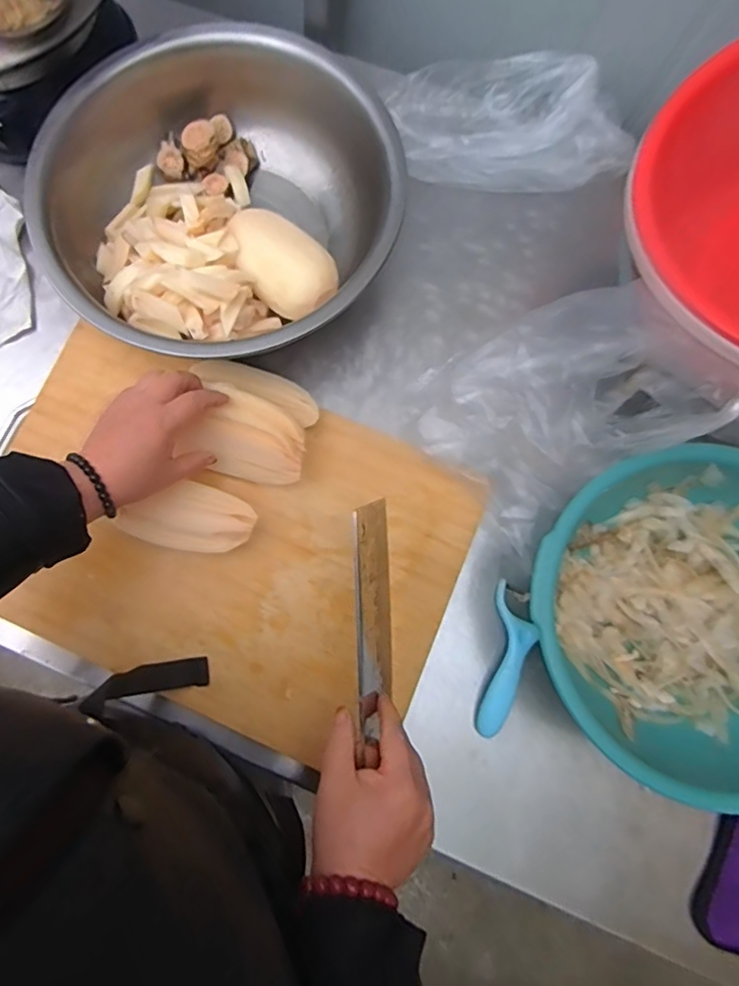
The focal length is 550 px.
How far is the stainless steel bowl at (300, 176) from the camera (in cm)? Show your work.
Edge pixels: (23, 191), (406, 191)
Physical size: about 39.8 cm
Size in pixels = 406 - 23 = 383 px
Depth = focal length * physical size / size in pixels = 550 * 39.8 / 383 = 57.2 cm
